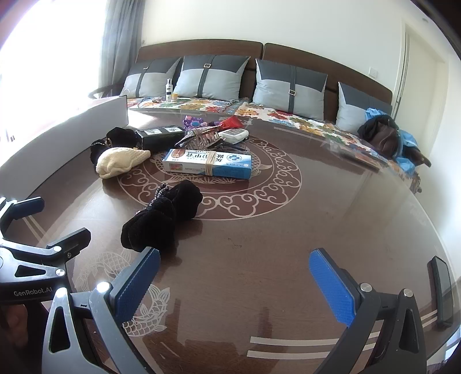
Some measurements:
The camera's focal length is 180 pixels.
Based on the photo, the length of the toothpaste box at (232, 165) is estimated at 142 mm.
